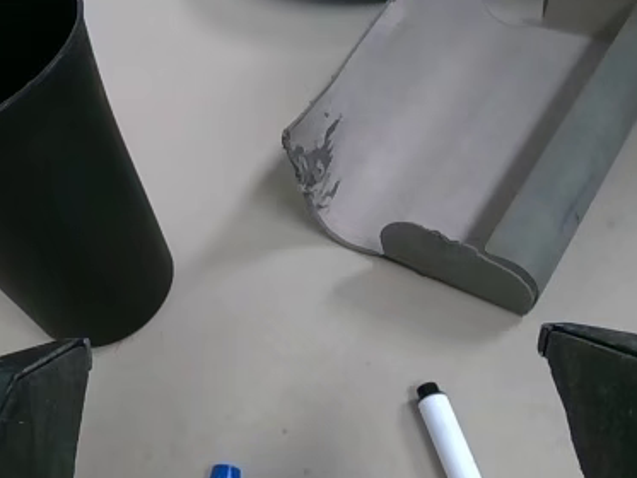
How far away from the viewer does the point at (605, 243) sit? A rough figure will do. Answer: Maybe 25 cm.
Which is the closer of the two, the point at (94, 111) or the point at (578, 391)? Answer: That would be the point at (578, 391).
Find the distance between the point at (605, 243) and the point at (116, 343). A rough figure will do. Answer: Best guess: 18 cm.
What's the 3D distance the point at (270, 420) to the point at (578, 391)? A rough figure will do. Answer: Roughly 14 cm in a straight line.
